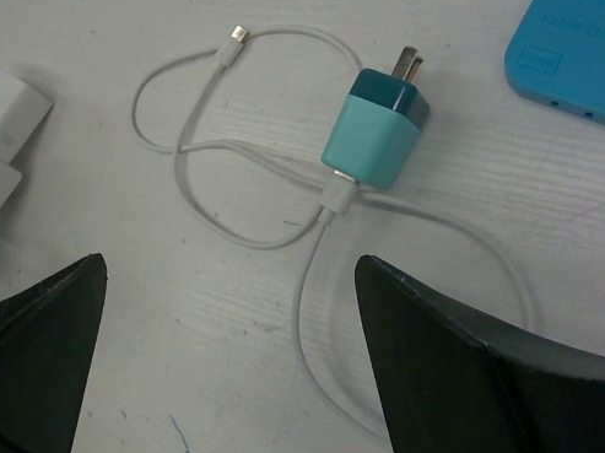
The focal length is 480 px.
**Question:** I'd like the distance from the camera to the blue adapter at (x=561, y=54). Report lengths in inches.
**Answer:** Its depth is about 7.4 in.

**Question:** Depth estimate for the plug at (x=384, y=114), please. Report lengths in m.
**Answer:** Looks like 0.196 m.

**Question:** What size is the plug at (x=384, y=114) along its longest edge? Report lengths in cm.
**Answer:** Best guess, 6.2 cm.

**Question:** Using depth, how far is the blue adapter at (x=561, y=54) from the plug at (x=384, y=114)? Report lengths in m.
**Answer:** It's about 0.071 m.

